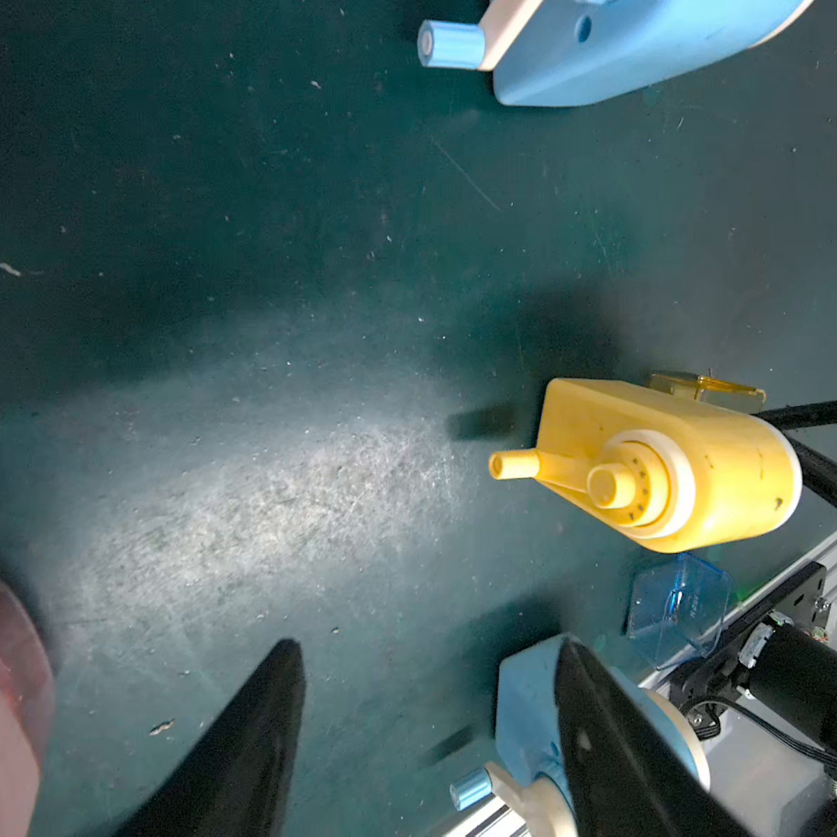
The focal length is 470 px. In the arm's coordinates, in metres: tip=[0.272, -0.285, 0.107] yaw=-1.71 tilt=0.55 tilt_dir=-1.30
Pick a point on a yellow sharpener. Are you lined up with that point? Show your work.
Yellow sharpener: at (704, 470)
Where the gripper would land: (308, 495)
Gap right in the picture ≈ 0.108 m
Gap up in the picture ≈ 0.015 m
Picture right, in the arm's axes = (cos(yaw), sin(yaw)) = (cos(-1.71), sin(-1.71)) = (-0.139, -0.990)
Picture up, in the arm's axes = (-sin(yaw), cos(yaw)) = (0.990, -0.139)
Move = gap right · picture right + gap up · picture up = 0.108 · (-0.139, -0.990) + 0.015 · (0.990, -0.139) = (0.000, -0.109) m
New position = tip + move = (0.272, -0.285) + (0.000, -0.109) = (0.272, -0.394) m
Length of the move = √(0.000² + (-0.109)²) = 0.109 m
Lined up (within 0.02 m)? 0.109 ≥ 0.02, so no
